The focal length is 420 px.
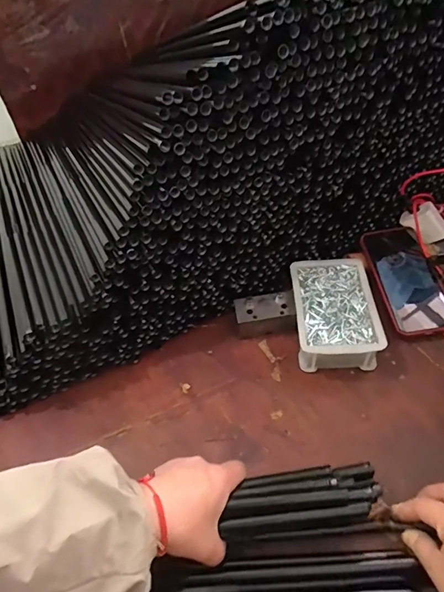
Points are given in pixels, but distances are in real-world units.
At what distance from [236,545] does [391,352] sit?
28.7 cm

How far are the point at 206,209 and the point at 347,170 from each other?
0.20 meters

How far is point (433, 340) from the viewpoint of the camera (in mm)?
522

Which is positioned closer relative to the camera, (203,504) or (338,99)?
(203,504)

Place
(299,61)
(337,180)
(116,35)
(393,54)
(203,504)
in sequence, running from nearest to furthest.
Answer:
1. (203,504)
2. (299,61)
3. (393,54)
4. (337,180)
5. (116,35)

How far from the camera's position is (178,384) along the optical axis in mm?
516

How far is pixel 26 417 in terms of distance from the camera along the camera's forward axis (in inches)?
19.86

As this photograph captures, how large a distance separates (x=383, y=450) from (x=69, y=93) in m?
0.83

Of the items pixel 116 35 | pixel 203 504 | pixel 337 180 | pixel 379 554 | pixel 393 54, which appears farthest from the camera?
pixel 116 35

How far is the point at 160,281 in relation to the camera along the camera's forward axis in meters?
0.50

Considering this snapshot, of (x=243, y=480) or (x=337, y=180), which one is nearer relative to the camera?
(x=243, y=480)

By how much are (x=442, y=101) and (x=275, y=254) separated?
11.34 inches

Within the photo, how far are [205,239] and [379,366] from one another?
26.0 cm

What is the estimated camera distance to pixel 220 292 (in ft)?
1.78

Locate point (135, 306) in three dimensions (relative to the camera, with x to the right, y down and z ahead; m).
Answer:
(-0.105, 0.012, 0.503)

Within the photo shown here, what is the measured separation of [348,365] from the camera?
0.51 metres

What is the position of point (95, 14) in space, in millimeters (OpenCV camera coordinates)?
(-230, -512, 757)

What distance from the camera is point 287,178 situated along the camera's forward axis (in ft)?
1.64

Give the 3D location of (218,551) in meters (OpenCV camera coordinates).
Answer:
(-0.003, 0.213, 0.346)

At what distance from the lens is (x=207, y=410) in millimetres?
489

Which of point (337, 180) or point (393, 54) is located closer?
point (393, 54)

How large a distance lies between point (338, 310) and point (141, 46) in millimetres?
676

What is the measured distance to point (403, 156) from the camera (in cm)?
55.8
